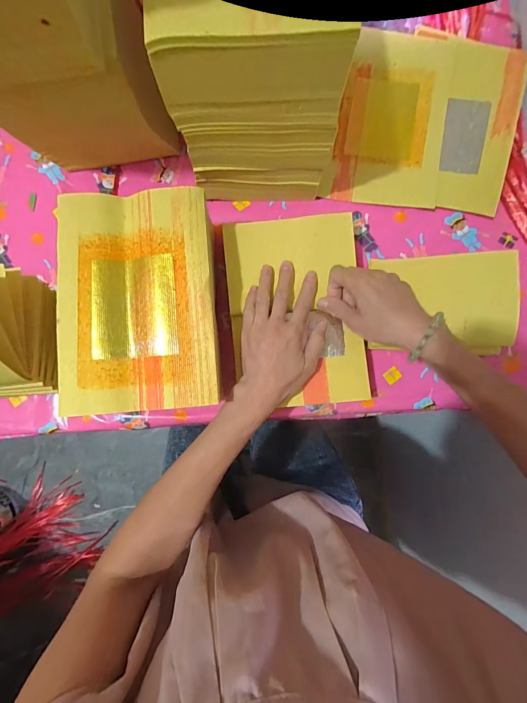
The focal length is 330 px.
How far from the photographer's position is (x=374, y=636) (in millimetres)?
209

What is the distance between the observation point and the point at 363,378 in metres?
0.399

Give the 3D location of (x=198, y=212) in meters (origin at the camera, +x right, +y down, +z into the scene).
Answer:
(-0.069, -0.146, 0.348)

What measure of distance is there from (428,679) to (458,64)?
2.168 ft

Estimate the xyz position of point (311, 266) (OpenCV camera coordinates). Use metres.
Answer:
(0.060, -0.105, 0.410)

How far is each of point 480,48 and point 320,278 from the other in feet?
1.268

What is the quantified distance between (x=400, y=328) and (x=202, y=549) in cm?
27.7

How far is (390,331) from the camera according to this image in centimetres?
32.9

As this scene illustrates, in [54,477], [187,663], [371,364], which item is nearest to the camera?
[187,663]

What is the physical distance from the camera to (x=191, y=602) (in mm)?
239

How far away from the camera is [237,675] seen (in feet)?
0.627

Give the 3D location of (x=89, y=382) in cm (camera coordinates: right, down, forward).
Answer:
(-17.4, 3.0, 32.9)

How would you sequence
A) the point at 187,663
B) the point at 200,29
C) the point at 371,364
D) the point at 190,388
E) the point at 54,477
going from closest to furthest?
the point at 187,663 → the point at 200,29 → the point at 190,388 → the point at 371,364 → the point at 54,477

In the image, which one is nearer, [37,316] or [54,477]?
[37,316]

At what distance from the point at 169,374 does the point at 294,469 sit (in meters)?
0.330

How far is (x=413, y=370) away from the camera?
43.6 cm

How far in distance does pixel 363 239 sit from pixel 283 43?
253mm

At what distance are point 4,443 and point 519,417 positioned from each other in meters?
1.453

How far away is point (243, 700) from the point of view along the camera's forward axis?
0.592 feet

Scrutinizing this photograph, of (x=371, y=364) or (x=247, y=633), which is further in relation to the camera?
(x=371, y=364)

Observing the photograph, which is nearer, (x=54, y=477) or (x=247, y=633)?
(x=247, y=633)

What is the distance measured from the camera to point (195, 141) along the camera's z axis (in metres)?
0.343

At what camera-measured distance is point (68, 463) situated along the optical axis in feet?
3.781
